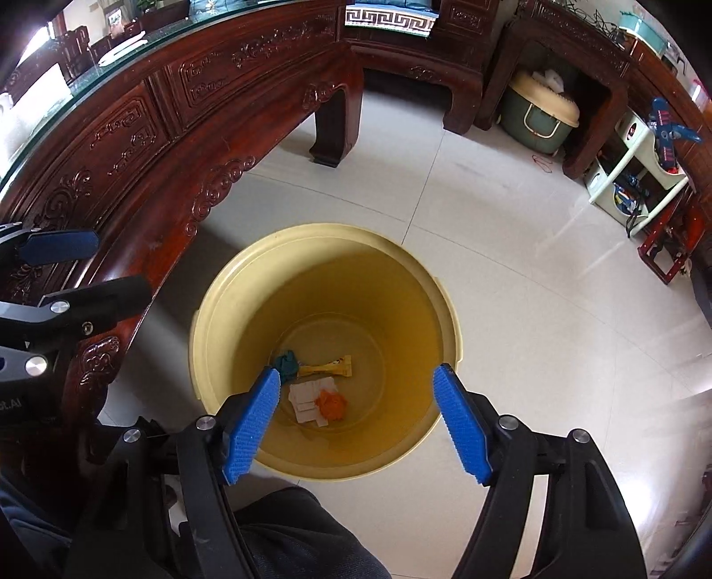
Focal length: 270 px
Guess how far pixel [196, 326] is from the lens.
A. 1.207 meters
B. 0.255 meters
C. 0.555 meters
B
How far into the scene is pixel [320, 336], counting from the camera?
A. 2.235 meters
B. 0.526 meters
C. 1.380 meters
D. 0.852 meters
B
Which one's further back, pixel [164, 205] or pixel [242, 459]?
A. pixel [242, 459]
B. pixel [164, 205]
B
